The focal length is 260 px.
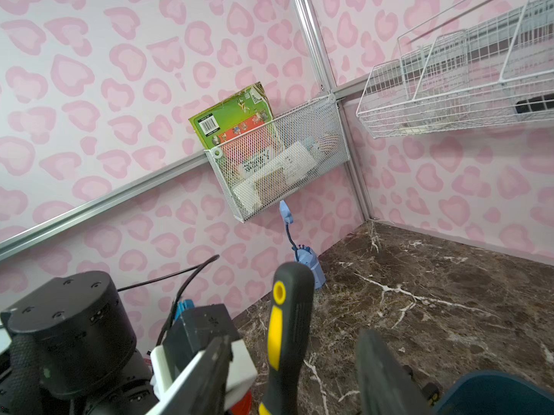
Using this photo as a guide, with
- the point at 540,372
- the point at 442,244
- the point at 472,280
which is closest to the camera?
the point at 540,372

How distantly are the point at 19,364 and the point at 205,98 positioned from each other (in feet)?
1.934

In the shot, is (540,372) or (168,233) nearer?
(540,372)

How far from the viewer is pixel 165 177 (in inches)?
23.55

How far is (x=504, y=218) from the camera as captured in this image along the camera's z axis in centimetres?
50.5

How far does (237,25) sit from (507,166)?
0.669m

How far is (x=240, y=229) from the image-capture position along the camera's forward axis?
725mm

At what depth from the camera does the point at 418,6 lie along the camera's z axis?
47.3 cm

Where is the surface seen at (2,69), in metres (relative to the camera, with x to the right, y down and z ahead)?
(-0.522, -0.245, 0.504)

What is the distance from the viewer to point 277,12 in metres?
0.686

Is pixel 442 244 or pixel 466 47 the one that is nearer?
pixel 466 47

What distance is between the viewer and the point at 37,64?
0.523 m

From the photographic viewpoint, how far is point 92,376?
179 millimetres

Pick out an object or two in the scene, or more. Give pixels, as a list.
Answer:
- black-and-yellow handle (287, 332)

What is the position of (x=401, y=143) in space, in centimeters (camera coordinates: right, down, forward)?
(32.3, -15.4, 64.8)

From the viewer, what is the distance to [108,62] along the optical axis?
0.565m

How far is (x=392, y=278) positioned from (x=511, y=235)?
0.813 ft

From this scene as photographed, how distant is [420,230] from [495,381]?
431mm
